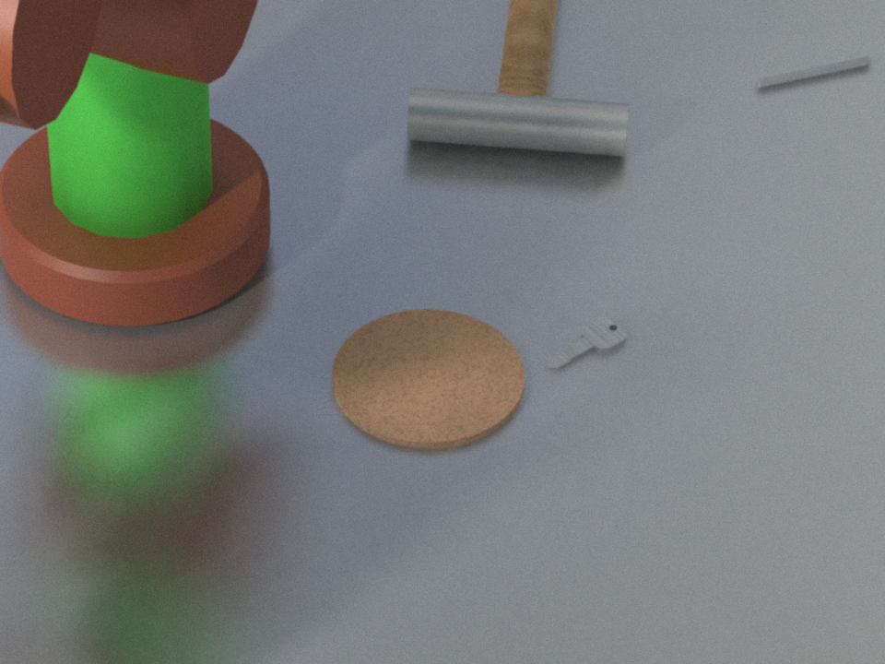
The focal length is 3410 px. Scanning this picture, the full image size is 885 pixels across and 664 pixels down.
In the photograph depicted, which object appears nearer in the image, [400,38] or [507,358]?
[507,358]

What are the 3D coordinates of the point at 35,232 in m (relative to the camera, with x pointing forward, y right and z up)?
(1.618, -0.193, 0.047)

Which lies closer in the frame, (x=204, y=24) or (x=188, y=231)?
(x=204, y=24)

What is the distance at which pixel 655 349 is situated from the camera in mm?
1618

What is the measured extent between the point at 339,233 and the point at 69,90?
26.1 cm

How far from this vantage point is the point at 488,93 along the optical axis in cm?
171.7

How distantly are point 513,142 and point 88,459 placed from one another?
0.295m

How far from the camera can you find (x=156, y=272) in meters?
1.601

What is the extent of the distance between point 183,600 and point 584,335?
9.81 inches

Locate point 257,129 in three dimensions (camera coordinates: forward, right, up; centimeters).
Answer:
(173.2, -9.4, 10.3)

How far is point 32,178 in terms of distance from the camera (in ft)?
5.403

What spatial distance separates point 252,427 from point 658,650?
0.742ft

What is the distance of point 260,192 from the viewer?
5.389 ft

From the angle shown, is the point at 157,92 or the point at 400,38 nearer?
the point at 157,92

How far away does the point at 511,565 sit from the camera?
4.966ft

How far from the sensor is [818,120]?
1746 millimetres

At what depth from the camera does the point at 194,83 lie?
1576 millimetres
